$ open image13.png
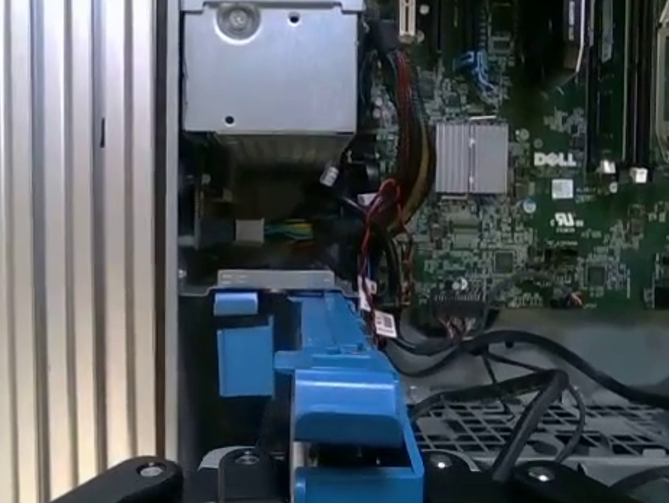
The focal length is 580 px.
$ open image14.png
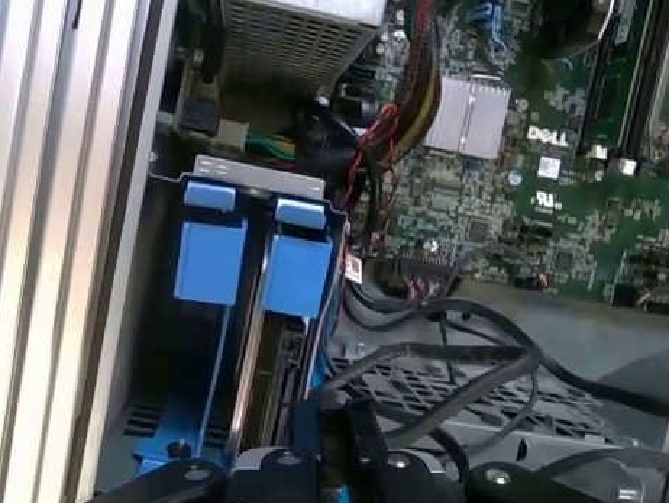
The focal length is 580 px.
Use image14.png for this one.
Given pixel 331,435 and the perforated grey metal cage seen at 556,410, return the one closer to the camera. pixel 331,435
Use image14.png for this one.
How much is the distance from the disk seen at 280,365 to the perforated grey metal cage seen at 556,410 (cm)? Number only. 19.8
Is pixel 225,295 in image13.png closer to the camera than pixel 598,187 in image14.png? Yes
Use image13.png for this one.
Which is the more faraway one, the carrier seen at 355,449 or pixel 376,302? pixel 376,302
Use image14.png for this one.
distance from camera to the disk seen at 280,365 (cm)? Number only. 20.2
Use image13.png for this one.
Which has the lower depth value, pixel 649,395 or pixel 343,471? pixel 343,471
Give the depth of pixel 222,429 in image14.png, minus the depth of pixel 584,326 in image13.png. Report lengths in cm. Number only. -15.8
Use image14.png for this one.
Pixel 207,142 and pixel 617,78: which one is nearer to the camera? pixel 207,142
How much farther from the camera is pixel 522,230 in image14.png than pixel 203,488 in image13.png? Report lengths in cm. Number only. 25.5
